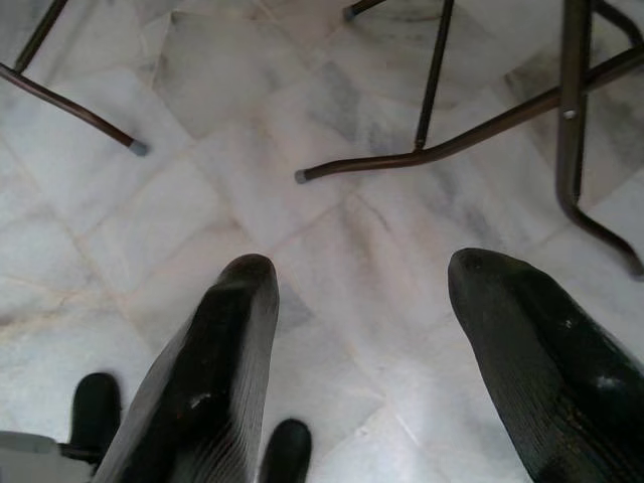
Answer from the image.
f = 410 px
[request] What depth would a depth sensor at the camera report for the point at (284, 91)?
A: 15 inches
B: 33 inches
[reply] B
[request] What's the depth to the point at (420, 357)?
A: 53 inches
B: 26 inches
[reply] B
[request] How far does the camera sit from the point at (358, 378)?
A: 37 inches
B: 54 inches
C: 26 inches
D: 77 inches
[reply] C
